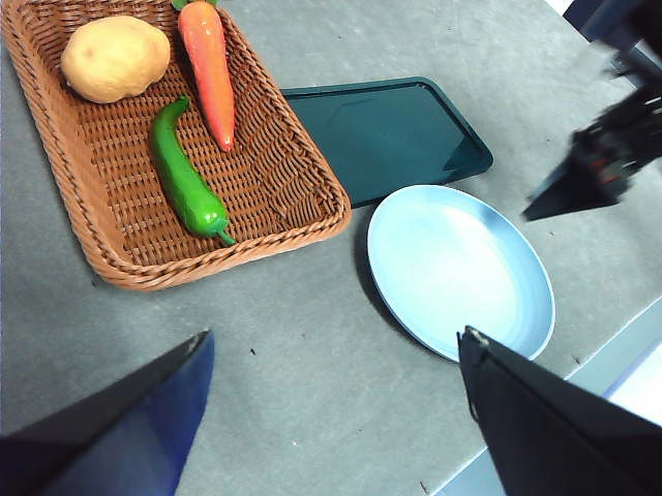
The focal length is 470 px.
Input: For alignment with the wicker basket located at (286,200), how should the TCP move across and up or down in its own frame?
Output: Left: 4.7 centimeters, down: 3.4 centimeters
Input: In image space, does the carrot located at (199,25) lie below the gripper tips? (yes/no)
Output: No
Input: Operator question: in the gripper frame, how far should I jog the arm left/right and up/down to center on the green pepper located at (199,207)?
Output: Left: 10.6 centimeters, down: 2.3 centimeters
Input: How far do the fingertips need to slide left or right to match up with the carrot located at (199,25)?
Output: Left: 12.7 centimeters
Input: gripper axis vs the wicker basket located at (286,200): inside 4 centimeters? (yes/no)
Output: No
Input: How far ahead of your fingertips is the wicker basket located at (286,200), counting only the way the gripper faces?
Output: 29.5 centimeters
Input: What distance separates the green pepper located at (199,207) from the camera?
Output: 35.3 centimeters
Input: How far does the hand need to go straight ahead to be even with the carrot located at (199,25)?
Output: 36.5 centimeters
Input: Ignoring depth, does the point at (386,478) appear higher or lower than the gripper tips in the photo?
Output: Lower
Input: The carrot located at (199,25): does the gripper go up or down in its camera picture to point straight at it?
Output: Up
